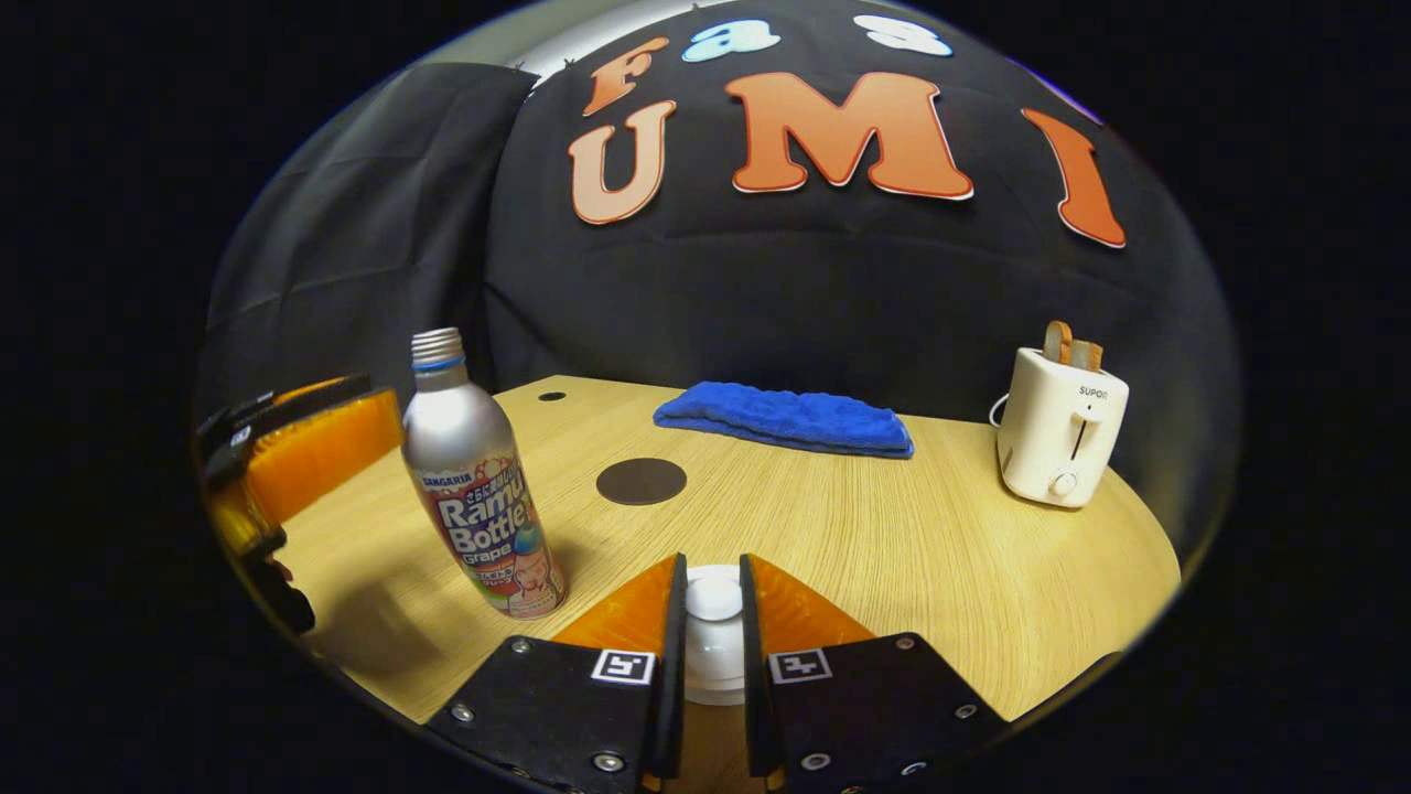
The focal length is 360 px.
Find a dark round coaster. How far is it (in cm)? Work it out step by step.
Pixel: (639, 481)
Opposite edges: (596, 481), (686, 481)
Size in pixels = 686 − 596 = 90 px
Actual size ≈ 8.8 cm
Depth = focal length × actual size ÷ size in pixels = 360 × 8.8 ÷ 90 = 35.2 cm
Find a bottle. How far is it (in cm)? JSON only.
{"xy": [458, 448], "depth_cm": 12.9}
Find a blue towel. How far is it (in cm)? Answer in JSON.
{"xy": [844, 431], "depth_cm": 38.9}
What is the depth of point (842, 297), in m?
0.44
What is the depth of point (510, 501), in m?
0.16
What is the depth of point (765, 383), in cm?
56.2
